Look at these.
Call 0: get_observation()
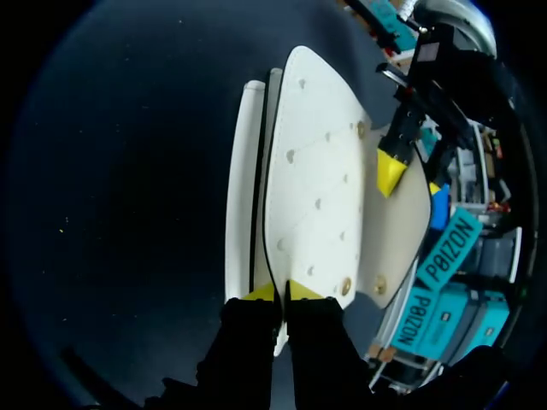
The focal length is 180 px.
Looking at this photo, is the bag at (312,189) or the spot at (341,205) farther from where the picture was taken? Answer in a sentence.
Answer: When the bag at (312,189) and the spot at (341,205) are compared by camera distance, the farther is the spot at (341,205).
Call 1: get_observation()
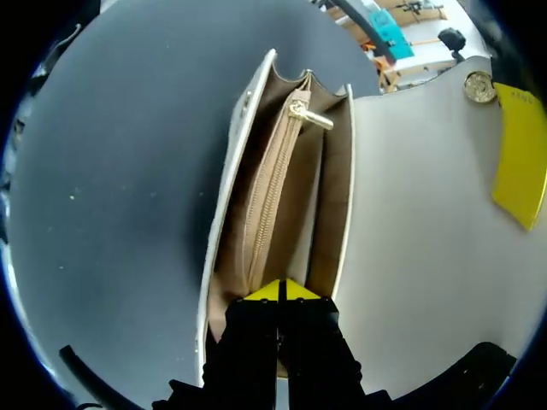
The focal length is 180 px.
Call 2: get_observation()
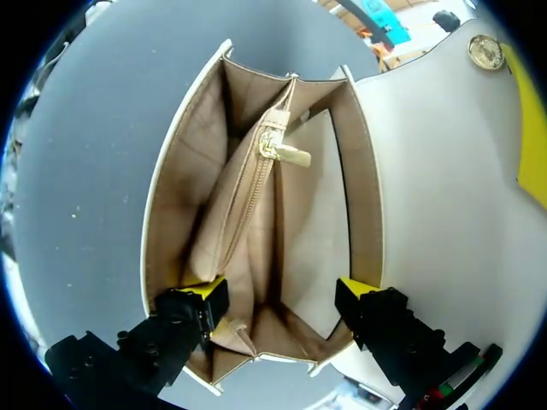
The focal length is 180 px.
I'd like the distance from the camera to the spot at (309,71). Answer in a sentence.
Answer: The distance from the camera to the spot at (309,71) comes out to 221 mm.
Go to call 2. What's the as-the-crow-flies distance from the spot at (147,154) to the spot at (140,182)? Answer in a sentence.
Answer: The spot at (147,154) and the spot at (140,182) sit about 26 mm from each other.
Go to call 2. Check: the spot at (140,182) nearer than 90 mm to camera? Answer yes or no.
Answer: No.
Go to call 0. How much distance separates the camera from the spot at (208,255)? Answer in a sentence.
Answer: The spot at (208,255) is at a depth of 116 mm.
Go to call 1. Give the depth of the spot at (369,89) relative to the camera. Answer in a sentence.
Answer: Seen from the camera, the spot at (369,89) lies at a depth of 380 mm.
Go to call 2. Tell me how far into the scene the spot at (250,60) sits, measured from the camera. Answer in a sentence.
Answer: The range from the camera to the spot at (250,60) is 168 mm.
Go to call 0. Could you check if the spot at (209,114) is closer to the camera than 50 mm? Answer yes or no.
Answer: No.
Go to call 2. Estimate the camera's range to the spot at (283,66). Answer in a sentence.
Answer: From where the picture was taken, the spot at (283,66) is about 195 mm away.
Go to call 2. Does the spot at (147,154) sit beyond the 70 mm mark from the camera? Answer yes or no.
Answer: Yes.
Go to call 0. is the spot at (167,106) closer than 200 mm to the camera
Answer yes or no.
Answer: Yes.
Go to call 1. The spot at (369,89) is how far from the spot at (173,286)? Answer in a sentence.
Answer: Measured in 3D, the distance from the spot at (173,286) to the spot at (369,89) is 598 mm.
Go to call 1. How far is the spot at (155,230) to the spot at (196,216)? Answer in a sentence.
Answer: Measured point to point, the spot at (155,230) and the spot at (196,216) are 45 mm apart.
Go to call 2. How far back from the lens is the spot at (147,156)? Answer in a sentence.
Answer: Looking through the camera, the spot at (147,156) is about 124 mm away.
